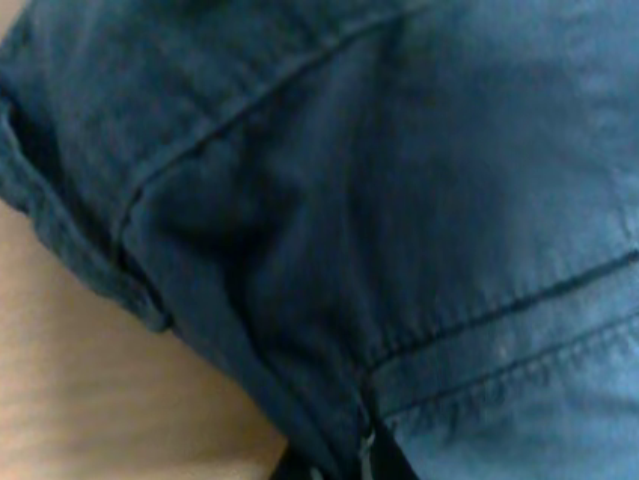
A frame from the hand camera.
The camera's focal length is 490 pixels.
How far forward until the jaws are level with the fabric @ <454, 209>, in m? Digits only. 0.042
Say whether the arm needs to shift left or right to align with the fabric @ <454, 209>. right
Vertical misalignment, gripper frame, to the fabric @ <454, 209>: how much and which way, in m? up 0.034
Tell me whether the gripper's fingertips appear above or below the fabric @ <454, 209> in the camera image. below
